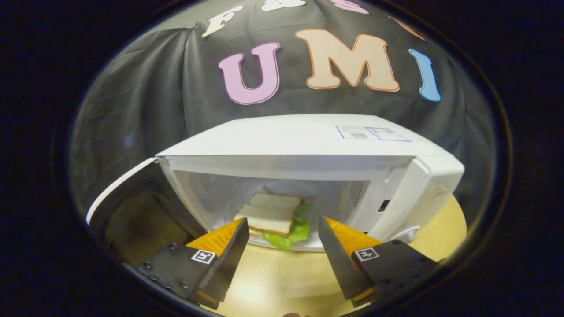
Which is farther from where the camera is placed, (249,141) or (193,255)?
(249,141)

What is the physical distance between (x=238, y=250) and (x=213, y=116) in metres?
0.656

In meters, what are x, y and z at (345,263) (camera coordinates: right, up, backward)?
(0.041, -0.073, -0.062)

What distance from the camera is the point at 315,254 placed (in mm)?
224

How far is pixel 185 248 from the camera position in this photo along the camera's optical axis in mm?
63

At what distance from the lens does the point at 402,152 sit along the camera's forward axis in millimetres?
99

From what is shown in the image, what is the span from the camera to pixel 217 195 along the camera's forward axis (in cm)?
30.2

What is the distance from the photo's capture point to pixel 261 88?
474 millimetres

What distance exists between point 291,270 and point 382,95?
2.086 ft

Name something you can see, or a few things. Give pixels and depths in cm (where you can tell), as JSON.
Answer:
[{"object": "sandwich", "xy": [270, 215]}, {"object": "white microwave oven", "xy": [308, 145], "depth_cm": 13.5}]

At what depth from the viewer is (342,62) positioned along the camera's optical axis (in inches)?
13.19

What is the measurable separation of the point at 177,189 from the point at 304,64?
545mm

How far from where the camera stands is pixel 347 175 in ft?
0.389

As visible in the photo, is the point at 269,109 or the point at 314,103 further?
the point at 269,109

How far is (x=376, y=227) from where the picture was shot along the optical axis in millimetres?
136

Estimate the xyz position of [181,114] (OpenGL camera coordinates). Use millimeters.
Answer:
(-562, 306, -604)

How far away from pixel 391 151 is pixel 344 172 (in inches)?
2.18

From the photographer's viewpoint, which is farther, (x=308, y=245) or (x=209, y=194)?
(x=209, y=194)
